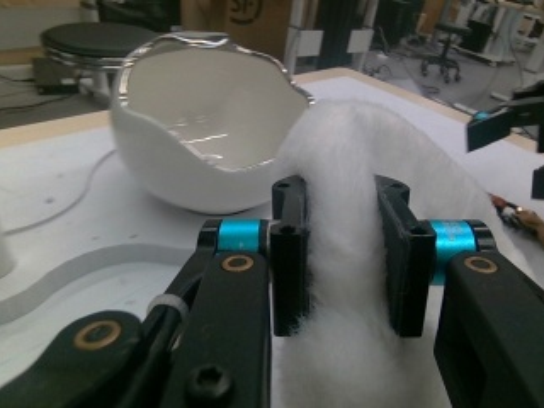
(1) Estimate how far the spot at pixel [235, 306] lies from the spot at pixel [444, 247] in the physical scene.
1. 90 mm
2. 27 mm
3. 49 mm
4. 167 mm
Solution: 3
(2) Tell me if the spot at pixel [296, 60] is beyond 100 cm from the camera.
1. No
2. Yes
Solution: 2
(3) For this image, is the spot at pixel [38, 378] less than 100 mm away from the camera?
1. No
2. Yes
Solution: 2
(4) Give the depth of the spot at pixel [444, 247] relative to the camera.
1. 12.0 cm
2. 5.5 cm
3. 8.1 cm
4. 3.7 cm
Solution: 3
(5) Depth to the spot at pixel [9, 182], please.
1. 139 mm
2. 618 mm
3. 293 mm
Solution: 3
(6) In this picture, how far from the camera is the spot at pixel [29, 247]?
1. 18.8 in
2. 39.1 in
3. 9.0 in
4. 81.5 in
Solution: 3
